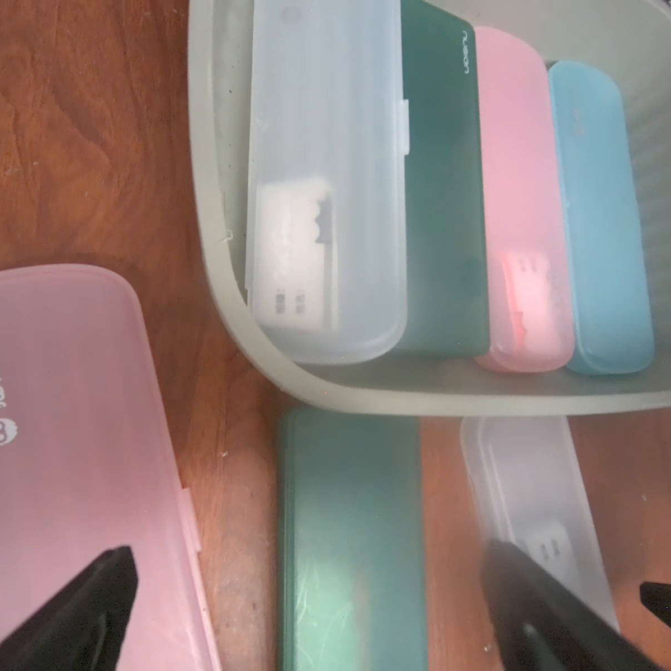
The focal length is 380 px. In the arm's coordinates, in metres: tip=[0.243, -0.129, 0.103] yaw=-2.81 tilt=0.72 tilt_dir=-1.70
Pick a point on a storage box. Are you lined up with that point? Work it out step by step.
Storage box: pixel (628, 38)
Spot straight below the gripper: (244, 489)
Error right in the picture ≈ 0.262 m
Error up in the picture ≈ 0.282 m
Picture right, in the arm's axes = (cos(yaw), sin(yaw)) = (cos(-2.81), sin(-2.81)) = (-0.946, -0.326)
Picture up, in the arm's axes = (-sin(yaw), cos(yaw)) = (0.326, -0.946)
Move = error right · picture right + error up · picture up = 0.262 · (-0.946, -0.326) + 0.282 · (0.326, -0.946) = (-0.156, -0.352) m
Goal = tip + move = (0.243, -0.129) + (-0.156, -0.352) = (0.087, -0.481) m
Length of the move = √((-0.156)² + (-0.352)²) = 0.385 m
Lined up (within 0.02 m)? 0.385 ≥ 0.02, so no
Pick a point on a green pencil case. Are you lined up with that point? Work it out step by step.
Green pencil case: pixel (351, 532)
Spot straight below the gripper: (244, 489)
Error right in the picture ≈ 0.047 m
Error up in the picture ≈ -0.017 m
Picture right, in the arm's axes = (cos(yaw), sin(yaw)) = (cos(-2.81), sin(-2.81)) = (-0.946, -0.326)
Picture up, in the arm's axes = (-sin(yaw), cos(yaw)) = (0.326, -0.946)
Move = error right · picture right + error up · picture up = 0.047 · (-0.946, -0.326) + (-0.017) · (0.326, -0.946) = (-0.050, 0.001) m
Goal = tip + move = (0.243, -0.129) + (-0.050, 0.001) = (0.193, -0.128) m
Length of the move = √((-0.050)² + 0.001²) = 0.050 m
Lined up (within 0.02 m)? 0.050 ≥ 0.02, so no
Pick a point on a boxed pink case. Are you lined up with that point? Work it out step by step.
Boxed pink case: pixel (57, 459)
Spot straight below the gripper: (244, 489)
Error right in the picture ≈ -0.074 m
Error up in the picture ≈ 0.018 m
Picture right, in the arm's axes = (cos(yaw), sin(yaw)) = (cos(-2.81), sin(-2.81)) = (-0.946, -0.326)
Picture up, in the arm's axes = (-sin(yaw), cos(yaw)) = (0.326, -0.946)
Move = error right · picture right + error up · picture up = -0.074 · (-0.946, -0.326) + 0.018 · (0.326, -0.946) = (0.076, 0.007) m
Goal = tip + move = (0.243, -0.129) + (0.076, 0.007) = (0.319, -0.122) m
Length of the move = √(0.076² + 0.007²) = 0.076 m
Lined up (within 0.02 m)? 0.076 ≥ 0.02, so no
